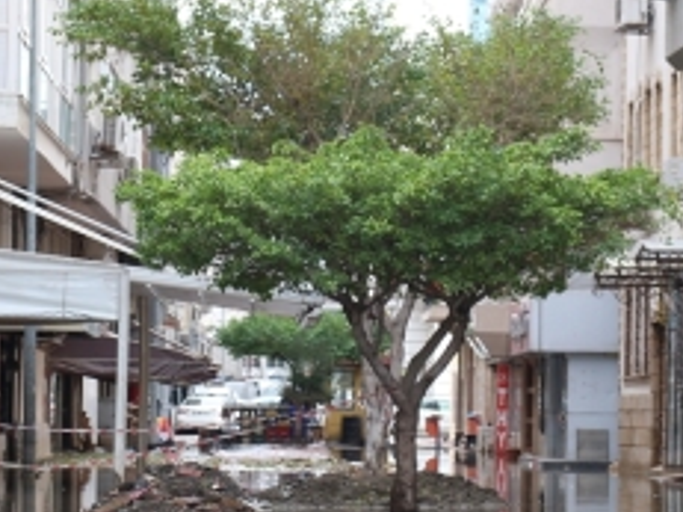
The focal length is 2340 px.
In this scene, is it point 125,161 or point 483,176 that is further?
point 125,161

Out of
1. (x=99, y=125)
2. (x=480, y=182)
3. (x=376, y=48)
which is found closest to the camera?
(x=480, y=182)

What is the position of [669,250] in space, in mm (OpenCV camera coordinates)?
(5749, -100, 41190)

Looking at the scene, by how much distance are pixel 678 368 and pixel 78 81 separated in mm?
13729

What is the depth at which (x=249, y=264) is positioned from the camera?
26.0m

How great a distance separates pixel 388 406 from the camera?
36213mm

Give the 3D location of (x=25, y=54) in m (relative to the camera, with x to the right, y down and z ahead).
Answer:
(-5.33, -3.39, 39.51)

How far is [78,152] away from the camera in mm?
47099

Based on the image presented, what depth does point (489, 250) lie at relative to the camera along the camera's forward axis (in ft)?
83.1

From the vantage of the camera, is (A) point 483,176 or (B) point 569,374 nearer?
(A) point 483,176

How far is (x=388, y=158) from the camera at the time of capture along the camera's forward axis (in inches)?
999

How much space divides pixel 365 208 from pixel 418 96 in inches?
521

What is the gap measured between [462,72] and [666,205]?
9.68m

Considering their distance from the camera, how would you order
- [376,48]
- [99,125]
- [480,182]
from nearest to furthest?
[480,182]
[376,48]
[99,125]

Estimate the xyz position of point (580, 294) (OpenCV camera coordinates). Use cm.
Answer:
(588, 95, 5764)

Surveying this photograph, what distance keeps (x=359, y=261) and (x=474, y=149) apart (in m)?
1.74

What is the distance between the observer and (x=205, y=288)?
29.8 m

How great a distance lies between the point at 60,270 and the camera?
2937 centimetres

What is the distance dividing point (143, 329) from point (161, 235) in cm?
697

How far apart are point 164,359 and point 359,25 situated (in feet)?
41.6

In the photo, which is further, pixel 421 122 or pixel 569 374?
pixel 569 374

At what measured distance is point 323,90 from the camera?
120ft

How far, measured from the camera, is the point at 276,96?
1467 inches
